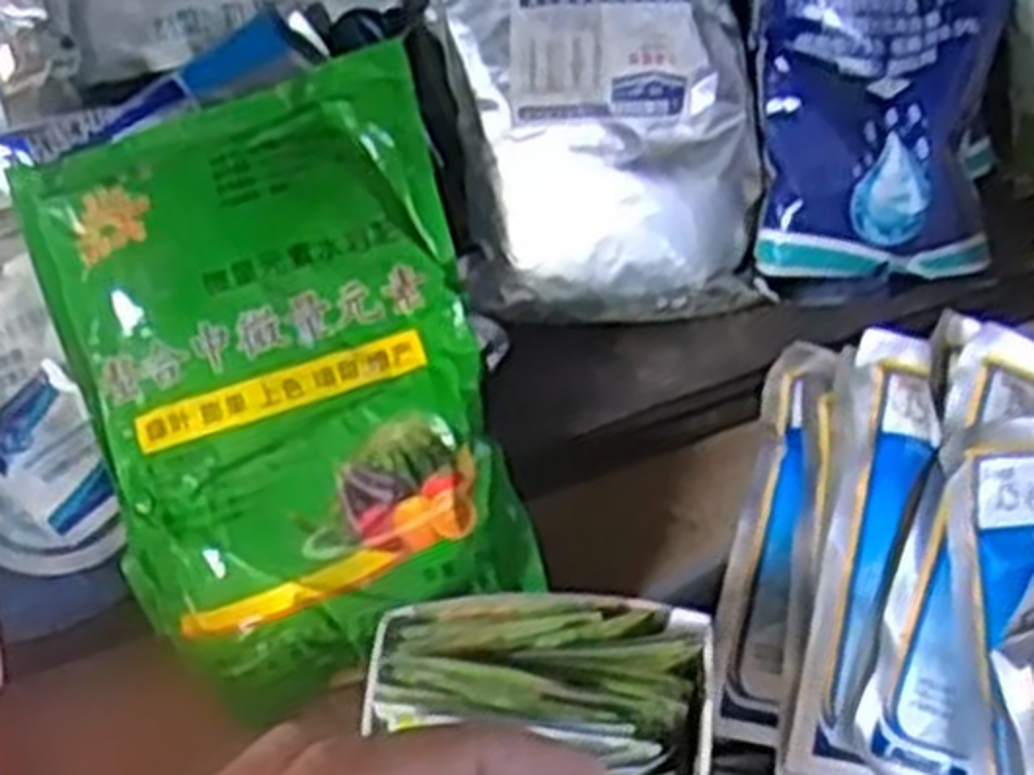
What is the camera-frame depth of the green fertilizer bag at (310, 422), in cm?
77.7
